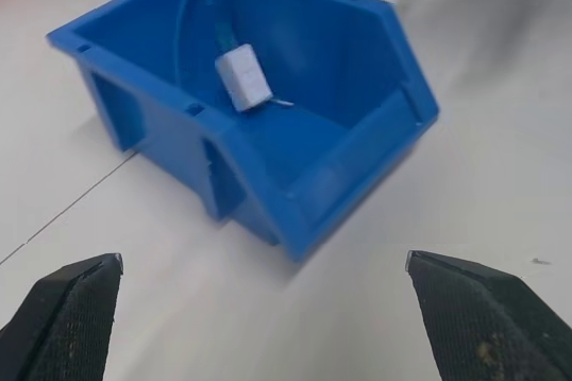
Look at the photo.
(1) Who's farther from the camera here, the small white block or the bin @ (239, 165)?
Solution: small white block
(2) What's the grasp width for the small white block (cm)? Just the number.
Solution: 2.5
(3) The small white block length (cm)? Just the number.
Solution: 3.7
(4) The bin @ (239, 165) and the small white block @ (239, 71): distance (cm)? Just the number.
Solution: 12.6
